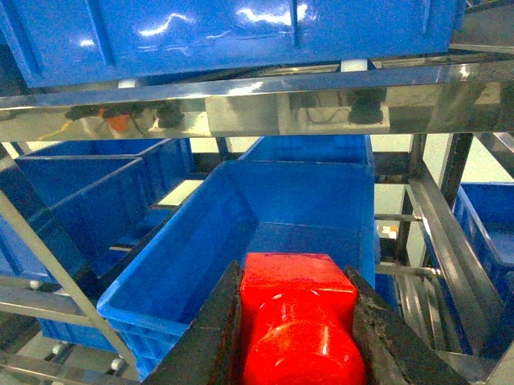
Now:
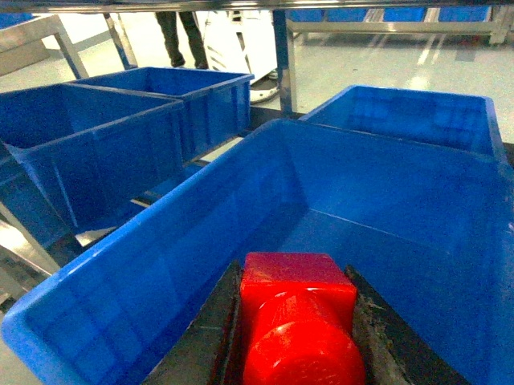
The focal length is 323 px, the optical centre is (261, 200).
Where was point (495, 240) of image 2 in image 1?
[365, 211]
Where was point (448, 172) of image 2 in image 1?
[342, 178]
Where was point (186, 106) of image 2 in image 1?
[145, 161]
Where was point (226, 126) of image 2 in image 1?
[176, 172]
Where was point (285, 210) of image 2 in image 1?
[242, 227]
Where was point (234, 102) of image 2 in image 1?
[180, 152]
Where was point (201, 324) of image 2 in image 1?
on the gripper
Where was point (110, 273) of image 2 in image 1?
[145, 278]
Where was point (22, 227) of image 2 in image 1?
[61, 268]
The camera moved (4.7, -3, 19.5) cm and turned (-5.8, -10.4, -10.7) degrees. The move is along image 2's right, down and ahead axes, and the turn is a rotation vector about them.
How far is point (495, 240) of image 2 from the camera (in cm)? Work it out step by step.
Same point in image 1: (365, 211)
Lens distortion: small
Without the rotation = (365, 211) rotated by (5.8, 10.4, 10.7) degrees = (433, 204)
Parallax in x = 433 − 495 = -62 px
Pixels from centre = 433 − 261 = 172 px
Depth = (focal length × move right − pixels from centre × move ahead) ÷ parallax = (323 × 4.7 − 172 × 19.5) ÷ (-62) = (1518.1 − 3354) ÷ (-62) = -1835.9 ÷ (-62) = 29.6 cm
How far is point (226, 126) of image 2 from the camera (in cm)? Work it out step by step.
Same point in image 1: (176, 172)
Lens distortion: small
Without the rotation = (176, 172) rotated by (5.8, 10.4, 10.7) degrees = (245, 130)
Parallax in x = 245 − 226 = 19 px
Pixels from centre = 245 − 261 = -16 px
Depth = (focal length × move right − pixels from centre × move ahead) ÷ parallax = (323 × 4.7 − (-16) × 19.5) ÷ 19 = (1518.1 − (-312)) ÷ 19 = 1830.1 ÷ 19 = 96.3 cm
